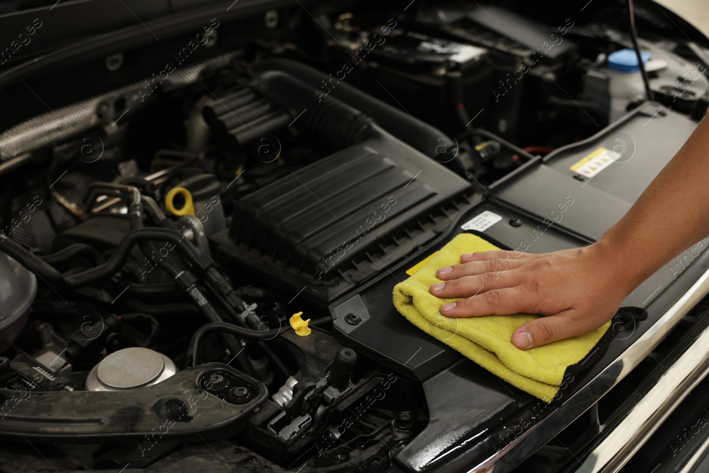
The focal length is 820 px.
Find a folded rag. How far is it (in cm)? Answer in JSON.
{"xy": [489, 329], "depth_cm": 71.5}
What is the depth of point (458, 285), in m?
0.739
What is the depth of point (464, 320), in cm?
72.1
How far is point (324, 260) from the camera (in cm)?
81.9
